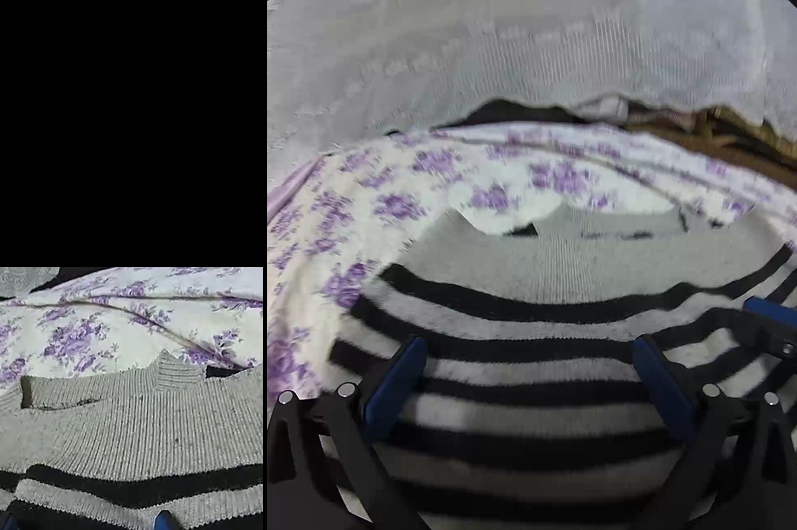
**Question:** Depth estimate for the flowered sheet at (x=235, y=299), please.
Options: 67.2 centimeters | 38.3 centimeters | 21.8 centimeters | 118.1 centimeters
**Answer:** 21.8 centimeters

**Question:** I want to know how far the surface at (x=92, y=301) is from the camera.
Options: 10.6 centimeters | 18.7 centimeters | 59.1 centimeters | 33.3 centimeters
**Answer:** 33.3 centimeters

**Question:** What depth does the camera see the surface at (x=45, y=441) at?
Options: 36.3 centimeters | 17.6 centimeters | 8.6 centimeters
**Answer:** 17.6 centimeters

